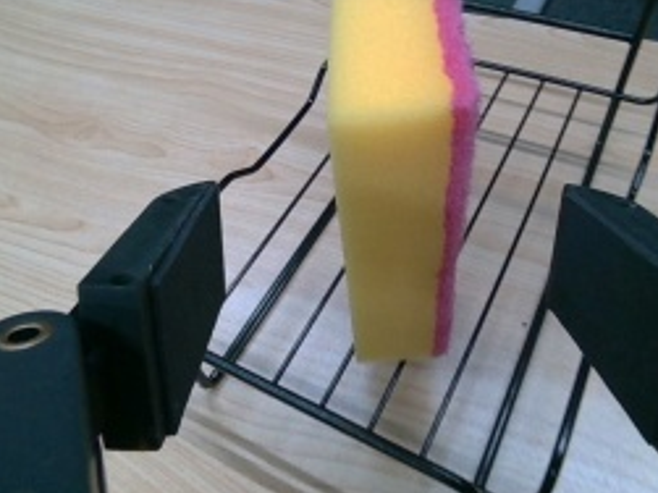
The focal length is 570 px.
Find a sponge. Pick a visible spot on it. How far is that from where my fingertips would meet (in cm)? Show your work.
Where the fingertips would meet: pixel (384, 248), depth ≈ 11.2 cm
Sponge: pixel (405, 90), depth ≈ 10.9 cm
Ahead = object depth − fingertip depth = 10.9 − 11.2 = -0.3 cm
Right of the fingertips ≈ 0.4 cm
Down from the fingertips ≈ -3.0 cm
Total distance = √(ahead² + right² + down²) = √((-0.3)² + 0.4² + (-3.0)²) = 3.0 cm
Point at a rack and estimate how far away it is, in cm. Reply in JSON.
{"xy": [486, 399], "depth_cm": 21.2}
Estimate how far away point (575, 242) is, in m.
0.095
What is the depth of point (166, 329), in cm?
7.4
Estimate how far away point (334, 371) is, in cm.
22.6
